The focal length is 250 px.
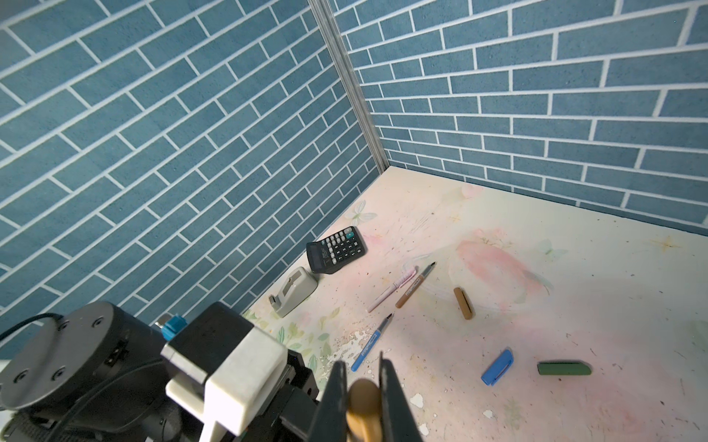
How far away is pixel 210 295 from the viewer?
0.678 m

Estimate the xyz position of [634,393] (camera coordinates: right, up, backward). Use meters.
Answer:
(0.340, -0.188, -0.306)

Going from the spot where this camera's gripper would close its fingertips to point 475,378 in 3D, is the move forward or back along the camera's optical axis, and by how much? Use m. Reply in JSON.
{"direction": "forward", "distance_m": 0.289}

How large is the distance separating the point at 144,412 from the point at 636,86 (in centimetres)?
59.6

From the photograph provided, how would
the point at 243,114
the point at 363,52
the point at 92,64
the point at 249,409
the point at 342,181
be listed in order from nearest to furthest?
the point at 249,409 → the point at 92,64 → the point at 243,114 → the point at 363,52 → the point at 342,181

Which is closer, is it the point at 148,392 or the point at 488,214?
the point at 148,392

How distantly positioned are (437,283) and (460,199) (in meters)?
0.233

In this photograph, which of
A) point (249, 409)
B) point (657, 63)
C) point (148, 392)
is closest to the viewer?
point (249, 409)

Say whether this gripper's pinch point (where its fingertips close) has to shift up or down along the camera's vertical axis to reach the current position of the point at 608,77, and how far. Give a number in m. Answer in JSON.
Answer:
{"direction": "up", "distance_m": 0.252}

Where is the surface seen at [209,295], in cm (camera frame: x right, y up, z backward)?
(-41.1, -16.4, -67.6)

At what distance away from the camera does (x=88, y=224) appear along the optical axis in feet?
1.602

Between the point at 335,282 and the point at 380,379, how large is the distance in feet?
1.810

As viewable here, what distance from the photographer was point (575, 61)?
36.0 centimetres

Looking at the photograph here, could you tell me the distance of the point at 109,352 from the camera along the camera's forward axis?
5.47 inches

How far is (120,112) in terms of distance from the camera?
18.44 inches

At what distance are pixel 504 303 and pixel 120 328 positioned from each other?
49.0 centimetres

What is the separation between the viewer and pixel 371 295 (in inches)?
21.89

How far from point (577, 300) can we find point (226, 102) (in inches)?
30.28

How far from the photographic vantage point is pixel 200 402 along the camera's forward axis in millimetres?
113

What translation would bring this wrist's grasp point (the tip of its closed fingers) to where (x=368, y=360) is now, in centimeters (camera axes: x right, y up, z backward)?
(1.6, -17.6, -37.4)

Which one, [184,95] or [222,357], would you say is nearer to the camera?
[222,357]

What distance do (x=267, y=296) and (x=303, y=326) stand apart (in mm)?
177

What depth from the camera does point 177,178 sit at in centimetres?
55.3

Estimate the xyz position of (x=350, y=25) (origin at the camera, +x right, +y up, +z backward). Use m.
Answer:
(-0.024, 0.474, -0.609)

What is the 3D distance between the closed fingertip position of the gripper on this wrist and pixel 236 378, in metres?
0.050

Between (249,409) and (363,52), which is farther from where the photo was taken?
(363,52)

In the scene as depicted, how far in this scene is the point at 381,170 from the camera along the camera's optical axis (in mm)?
907
